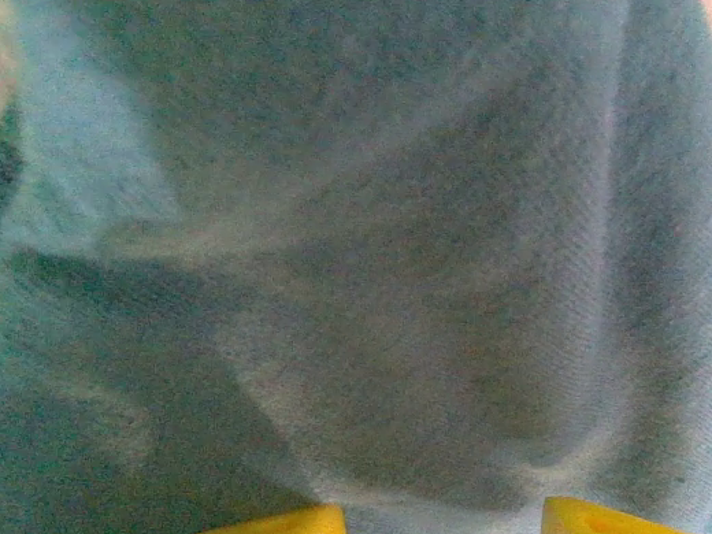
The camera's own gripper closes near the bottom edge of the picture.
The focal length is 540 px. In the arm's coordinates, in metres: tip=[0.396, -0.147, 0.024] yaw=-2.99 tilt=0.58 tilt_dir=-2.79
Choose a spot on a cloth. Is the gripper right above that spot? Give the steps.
Cloth: at (401, 262)
Where the gripper would land: (416, 507)
Offset right in the image ≈ -0.001 m
Offset up in the image ≈ 0.046 m
Image right, in the arm's axes = (cos(yaw), sin(yaw)) = (cos(-2.99), sin(-2.99)) = (-0.989, -0.151)
Image up, in the arm's axes = (-sin(yaw), cos(yaw)) = (0.151, -0.989)
Move = offset right × image right + offset up × image up = -0.001 × (-0.989, -0.151) + 0.046 × (0.151, -0.989) = (0.008, -0.045) m
Goal = tip + move = (0.396, -0.147) + (0.008, -0.045) = (0.404, -0.192) m
Length of the move = √(0.008² + (-0.045)²) = 0.046 m
Lined up (within 0.02 m)? 0.046 ≥ 0.02, so no
